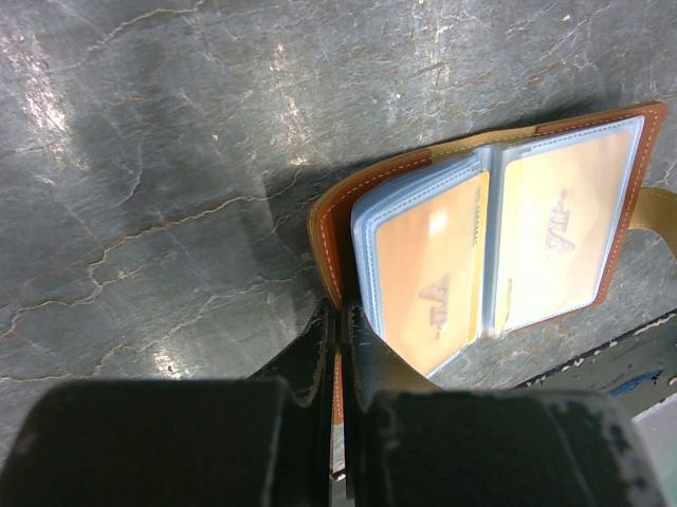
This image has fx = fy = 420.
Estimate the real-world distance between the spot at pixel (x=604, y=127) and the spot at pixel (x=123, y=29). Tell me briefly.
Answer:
~16.2 cm
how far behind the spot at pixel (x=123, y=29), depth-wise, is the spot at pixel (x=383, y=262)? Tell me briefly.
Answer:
About 4.0 cm.
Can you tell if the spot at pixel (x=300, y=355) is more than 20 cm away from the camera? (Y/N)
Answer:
N.
